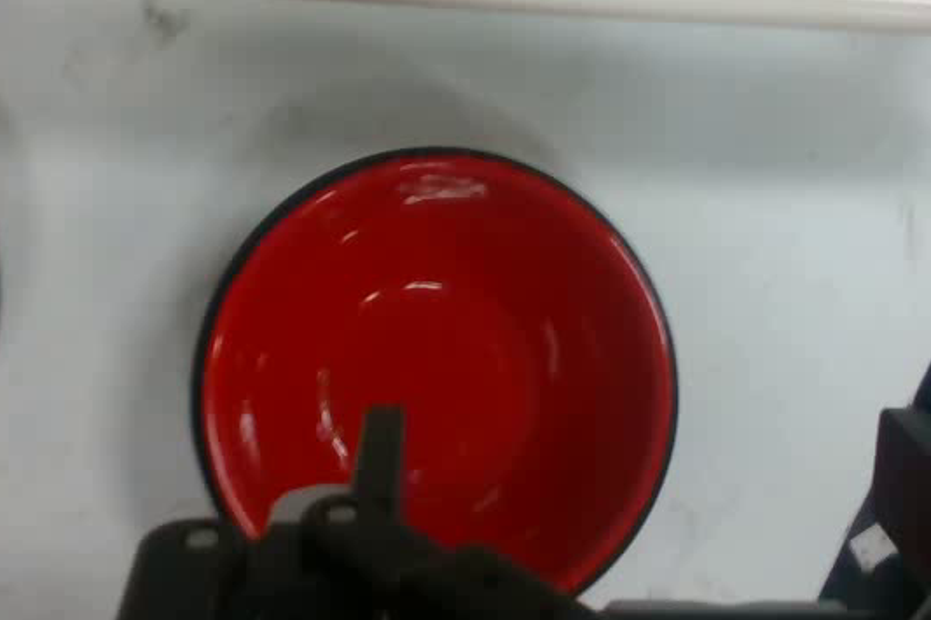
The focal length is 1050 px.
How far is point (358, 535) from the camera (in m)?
0.123
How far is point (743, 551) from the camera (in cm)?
40.7
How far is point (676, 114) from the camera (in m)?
0.422
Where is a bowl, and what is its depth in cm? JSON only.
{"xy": [441, 350], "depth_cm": 39.2}
